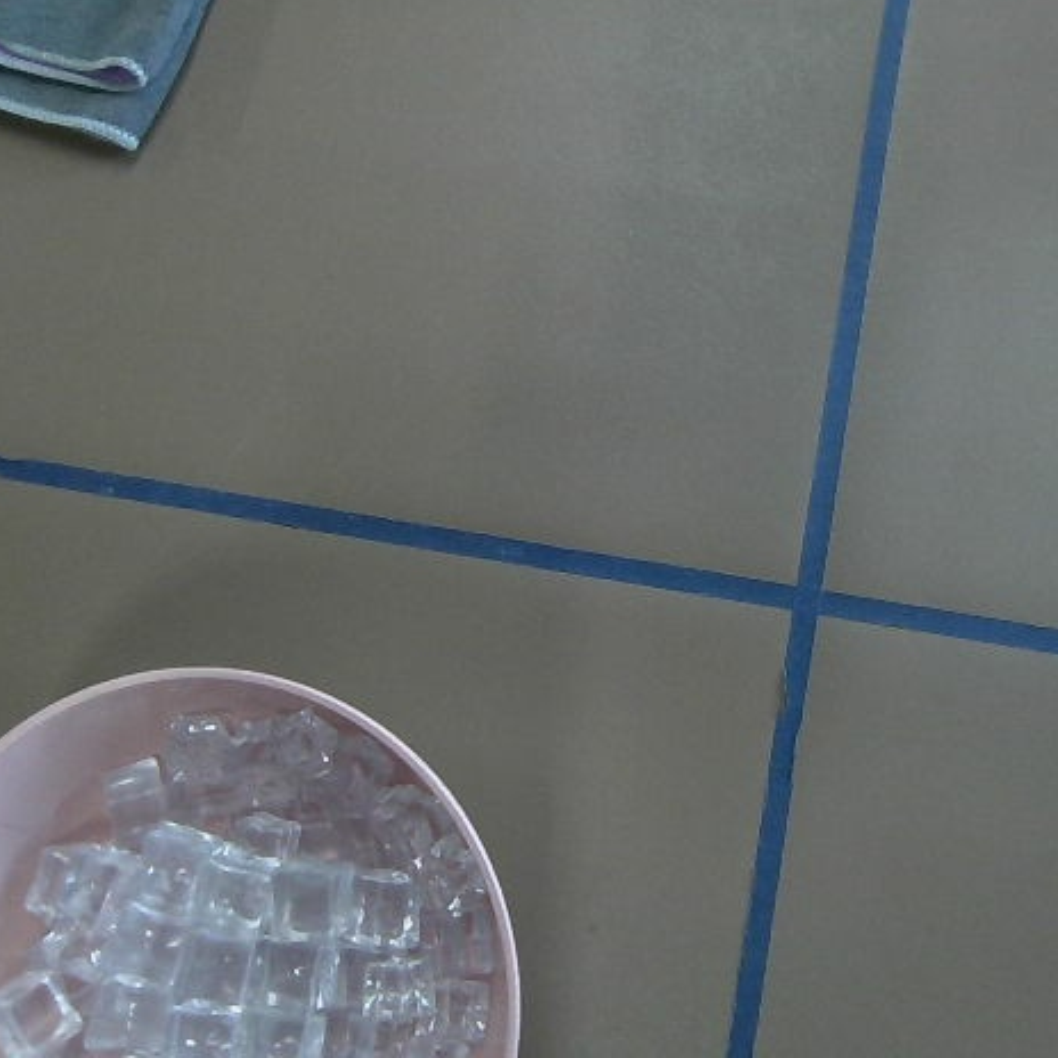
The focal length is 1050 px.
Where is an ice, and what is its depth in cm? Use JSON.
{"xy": [128, 1013], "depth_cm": 35.1}
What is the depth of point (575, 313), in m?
0.44
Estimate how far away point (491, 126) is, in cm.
45.5
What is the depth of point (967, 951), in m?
0.40
